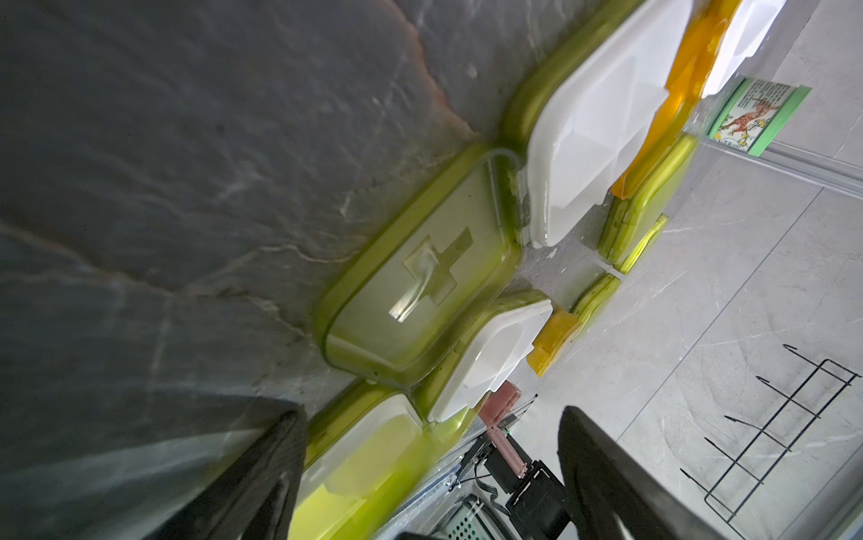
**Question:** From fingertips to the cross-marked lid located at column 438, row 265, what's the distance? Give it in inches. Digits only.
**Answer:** 1.9

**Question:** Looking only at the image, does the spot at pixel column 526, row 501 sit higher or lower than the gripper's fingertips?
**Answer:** lower

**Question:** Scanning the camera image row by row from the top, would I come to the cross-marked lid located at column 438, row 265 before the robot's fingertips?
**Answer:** yes

